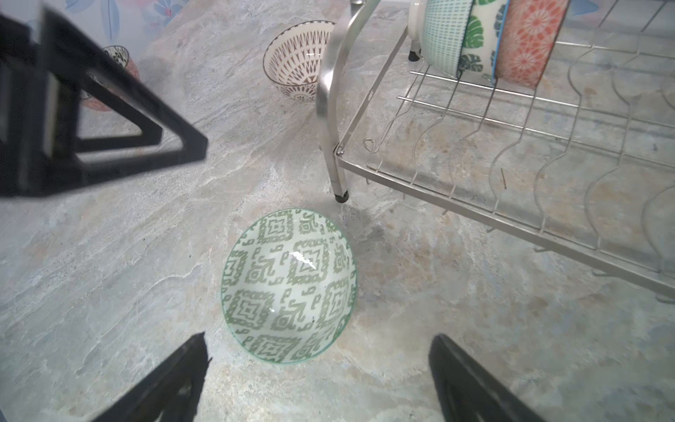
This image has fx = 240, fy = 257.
Operator: Is the mint dotted bowl seen at [444, 36]'s pixel x-coordinate greater than half the image width?
Robot: Yes
Operator: Which way should the camera pan to bring the leaf-print bowl seen at [478, 44] to the middle of the frame: right or left?
Robot: Right
